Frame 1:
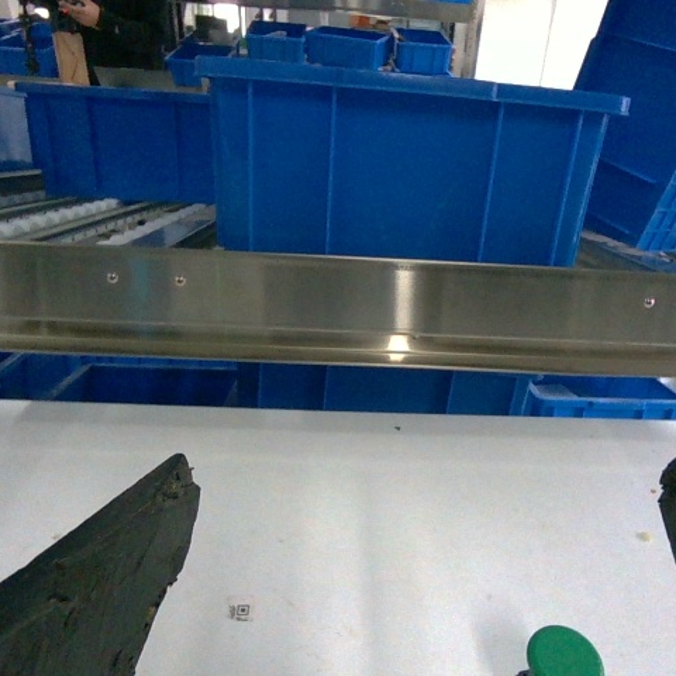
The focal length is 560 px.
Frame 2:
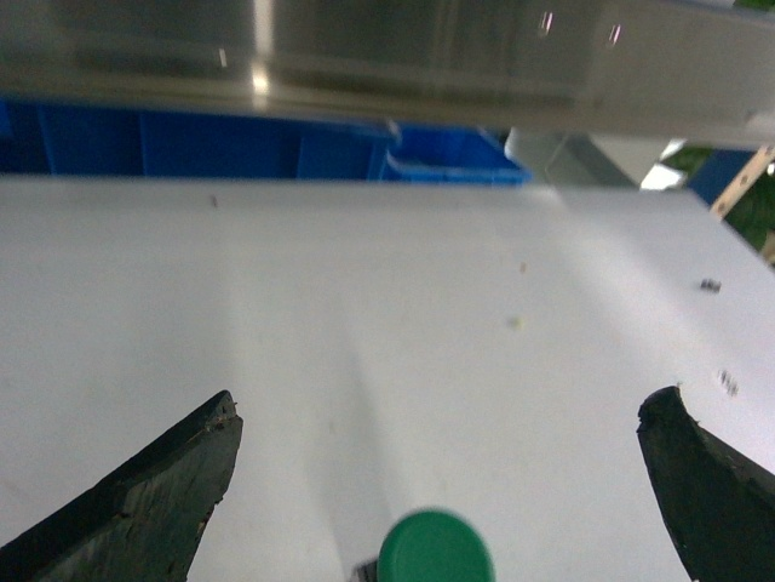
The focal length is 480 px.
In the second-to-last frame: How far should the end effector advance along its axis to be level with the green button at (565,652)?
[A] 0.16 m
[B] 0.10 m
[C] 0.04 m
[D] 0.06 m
B
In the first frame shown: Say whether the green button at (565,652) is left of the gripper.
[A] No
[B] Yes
A
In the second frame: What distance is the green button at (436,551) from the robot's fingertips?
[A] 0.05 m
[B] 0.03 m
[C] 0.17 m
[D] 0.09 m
D
